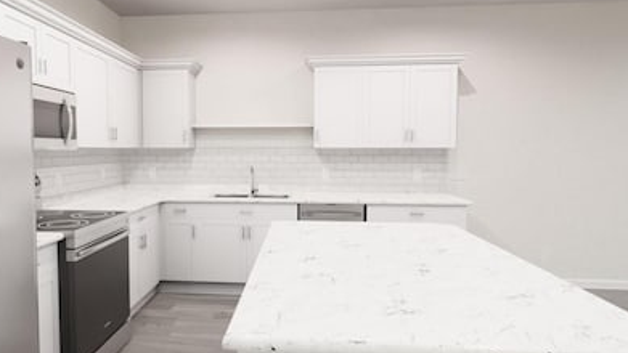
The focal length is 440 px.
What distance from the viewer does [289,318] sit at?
3.38ft

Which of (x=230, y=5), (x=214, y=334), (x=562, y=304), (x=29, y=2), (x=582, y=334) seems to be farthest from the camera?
(x=230, y=5)

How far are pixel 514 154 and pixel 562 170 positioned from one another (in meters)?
0.49

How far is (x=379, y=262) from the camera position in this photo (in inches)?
62.3

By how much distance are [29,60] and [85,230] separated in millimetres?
1081

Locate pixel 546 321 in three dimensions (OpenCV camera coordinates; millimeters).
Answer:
(516, 328, 1071)

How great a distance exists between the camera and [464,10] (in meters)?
4.61

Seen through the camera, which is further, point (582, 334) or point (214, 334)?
point (214, 334)

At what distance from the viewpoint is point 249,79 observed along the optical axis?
4.58 m

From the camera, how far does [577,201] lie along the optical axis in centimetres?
477

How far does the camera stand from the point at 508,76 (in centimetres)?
467

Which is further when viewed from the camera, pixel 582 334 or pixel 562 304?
pixel 562 304

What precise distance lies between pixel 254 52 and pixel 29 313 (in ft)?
11.6

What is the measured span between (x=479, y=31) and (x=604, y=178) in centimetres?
192

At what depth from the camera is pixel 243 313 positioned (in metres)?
1.06

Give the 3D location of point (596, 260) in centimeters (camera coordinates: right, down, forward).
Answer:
(277, 84, 479)

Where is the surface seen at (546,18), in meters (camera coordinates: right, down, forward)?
(2.25, -1.56, 4.64)

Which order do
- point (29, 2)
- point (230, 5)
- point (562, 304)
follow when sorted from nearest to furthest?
point (562, 304), point (29, 2), point (230, 5)

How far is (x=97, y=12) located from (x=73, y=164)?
1526 mm

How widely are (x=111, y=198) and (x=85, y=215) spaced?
3.31ft

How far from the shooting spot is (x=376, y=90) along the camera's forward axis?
429 cm

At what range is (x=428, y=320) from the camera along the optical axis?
3.46 feet
